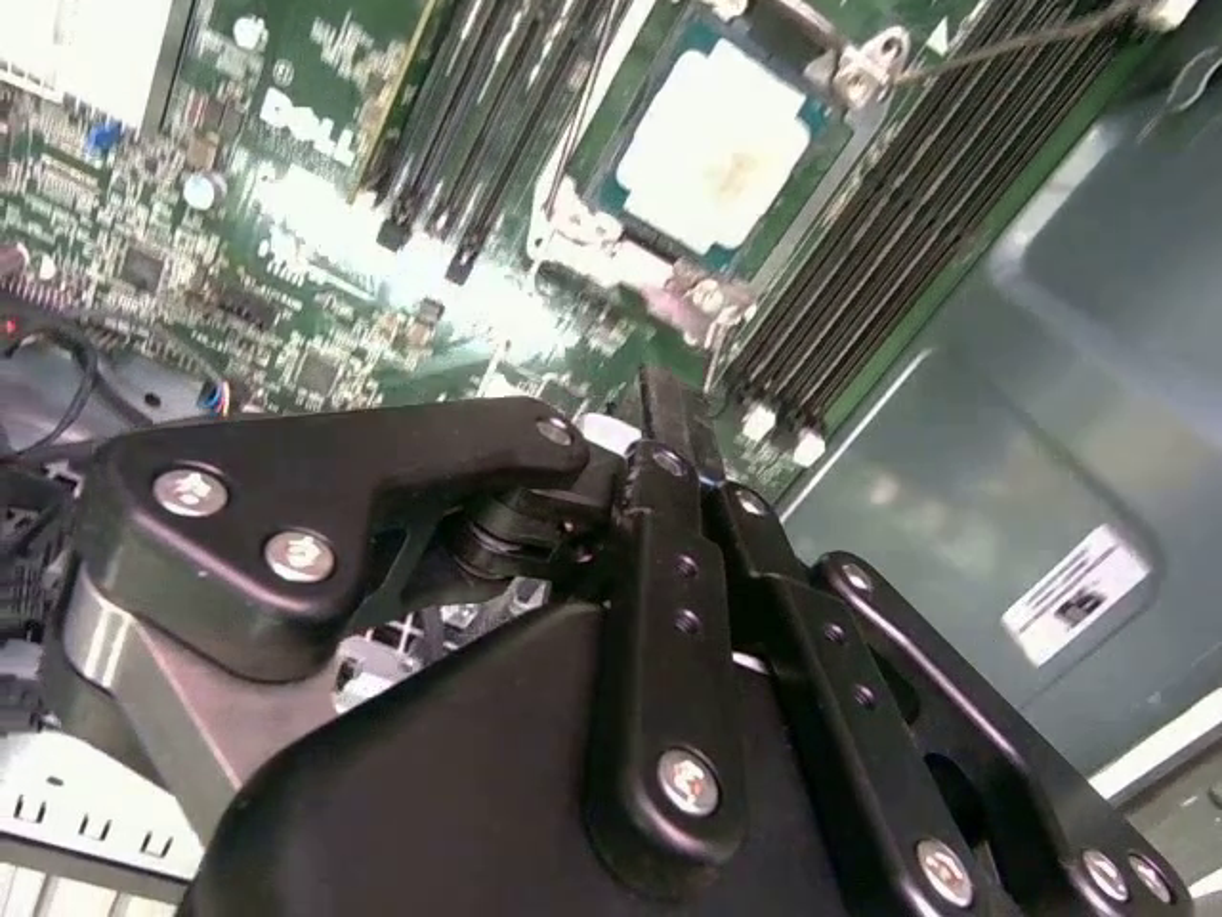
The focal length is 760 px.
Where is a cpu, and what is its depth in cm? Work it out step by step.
Location: (724, 151)
Edge pixels: (648, 107), (780, 188)
Size in pixels = √((780 − 648)² + (188 − 107)²) = 155 px
True size ≈ 4.4 cm
Distance from the camera = focal length × true size / size in pixels = 760 × 4.4 / 155 = 21.6 cm
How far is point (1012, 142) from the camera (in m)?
0.217
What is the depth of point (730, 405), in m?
0.240
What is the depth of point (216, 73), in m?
0.202
